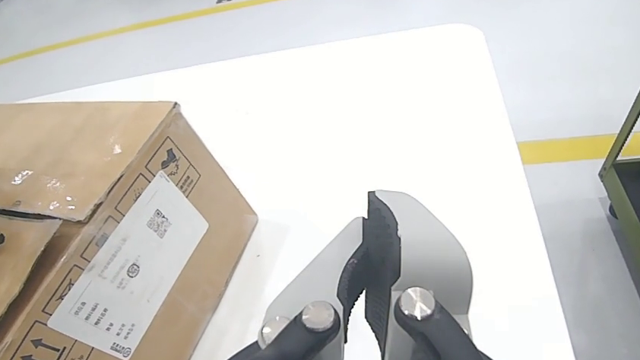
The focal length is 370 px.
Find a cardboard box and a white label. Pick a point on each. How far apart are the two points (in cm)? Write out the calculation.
Cardboard box: at (114, 209), depth ≈ 24.4 cm
White label: at (114, 301), depth ≈ 25.1 cm
Offset across the image ≈ 6.5 cm
Depth offset = 25.1 - 24.4 = 0.7 cm
Distance = sqrt(offset across the image^2 + depth offset^2) = sqrt(6.5^2 + 0.7^2) = 6.5 cm
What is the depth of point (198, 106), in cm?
57.6
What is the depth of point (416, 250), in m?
0.103
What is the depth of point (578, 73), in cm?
137.3
